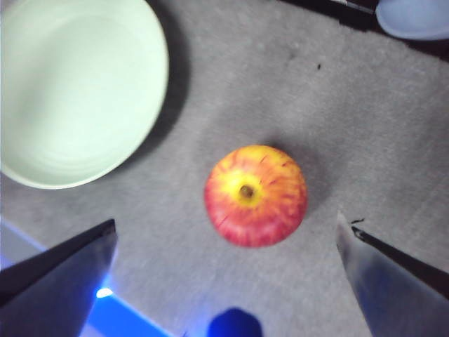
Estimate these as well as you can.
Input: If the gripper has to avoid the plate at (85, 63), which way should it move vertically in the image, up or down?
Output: down
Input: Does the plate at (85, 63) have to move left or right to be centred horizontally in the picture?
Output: right
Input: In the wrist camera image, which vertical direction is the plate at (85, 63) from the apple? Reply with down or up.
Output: up
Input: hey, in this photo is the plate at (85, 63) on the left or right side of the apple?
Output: left
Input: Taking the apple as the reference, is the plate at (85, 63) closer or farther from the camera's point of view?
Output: farther
